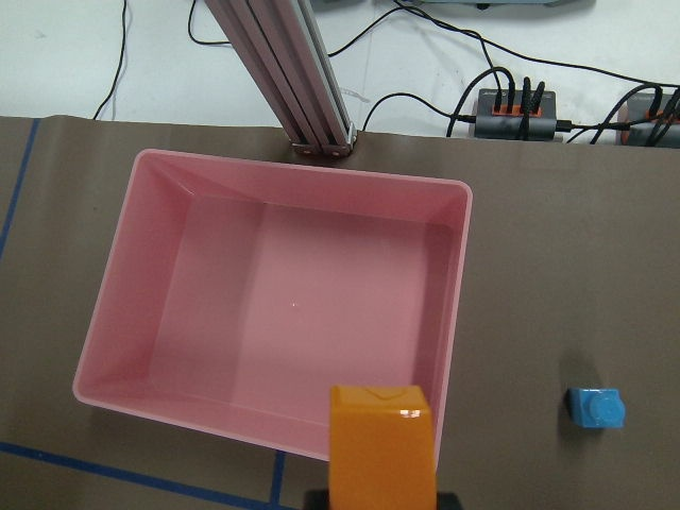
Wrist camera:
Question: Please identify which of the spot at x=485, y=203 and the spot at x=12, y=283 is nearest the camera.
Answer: the spot at x=485, y=203

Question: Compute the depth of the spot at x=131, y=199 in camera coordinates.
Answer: 47.3 centimetres

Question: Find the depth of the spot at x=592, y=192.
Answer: 49.1 centimetres

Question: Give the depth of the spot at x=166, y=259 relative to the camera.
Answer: 53.8 centimetres

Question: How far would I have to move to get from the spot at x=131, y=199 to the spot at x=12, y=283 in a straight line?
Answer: 24.4 centimetres

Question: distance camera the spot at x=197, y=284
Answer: 54.4 centimetres

